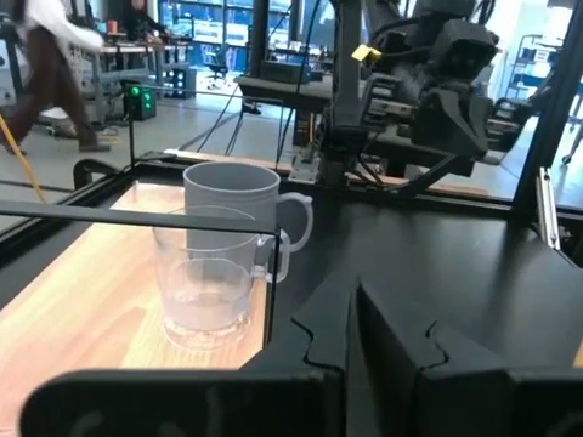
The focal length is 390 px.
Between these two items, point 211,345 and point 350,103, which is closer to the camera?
point 211,345

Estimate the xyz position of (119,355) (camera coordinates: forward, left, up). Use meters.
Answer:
(0.272, 0.116, -0.093)

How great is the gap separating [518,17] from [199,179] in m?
4.40

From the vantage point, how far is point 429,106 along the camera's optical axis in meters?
0.39

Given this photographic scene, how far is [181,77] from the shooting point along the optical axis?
4.54 m

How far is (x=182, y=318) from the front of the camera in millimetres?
280

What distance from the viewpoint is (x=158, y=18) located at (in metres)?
4.36

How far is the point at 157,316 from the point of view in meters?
0.31

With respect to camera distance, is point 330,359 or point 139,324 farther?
point 139,324

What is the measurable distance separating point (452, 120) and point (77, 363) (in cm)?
36.5

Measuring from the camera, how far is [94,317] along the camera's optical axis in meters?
0.31

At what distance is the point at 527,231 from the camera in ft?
2.14

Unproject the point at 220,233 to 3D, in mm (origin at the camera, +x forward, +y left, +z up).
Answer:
(254, 45, -10)

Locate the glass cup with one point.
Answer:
[210,279]

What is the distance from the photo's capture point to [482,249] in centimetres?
57.0

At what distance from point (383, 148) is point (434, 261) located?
53.4 cm

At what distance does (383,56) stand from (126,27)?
4501mm
